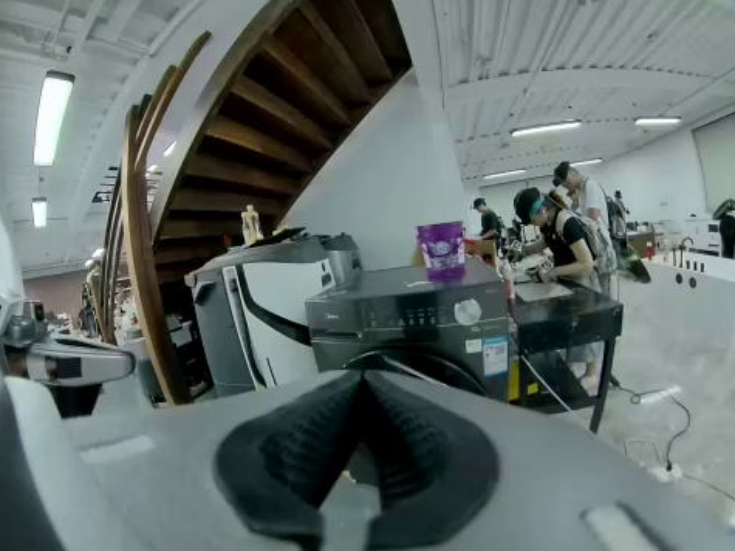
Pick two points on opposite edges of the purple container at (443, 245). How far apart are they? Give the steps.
Physical size ≈ 13.2 cm
Opposite edges: (423, 254), (463, 249)
Size in the image = √((463 - 423)² + (254 - 249)²) = 40 px
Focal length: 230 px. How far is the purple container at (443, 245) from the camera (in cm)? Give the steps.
Depth = focal length · physical size / size in the image = 230 · 13.2 / 40 = 75.9 cm
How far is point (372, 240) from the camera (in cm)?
209.2
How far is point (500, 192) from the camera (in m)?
4.516
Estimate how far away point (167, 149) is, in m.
1.300
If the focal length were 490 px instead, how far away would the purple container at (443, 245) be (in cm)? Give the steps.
Depth = focal length · physical size / size in the image = 490 · 13.2 / 40 = 161.7 cm
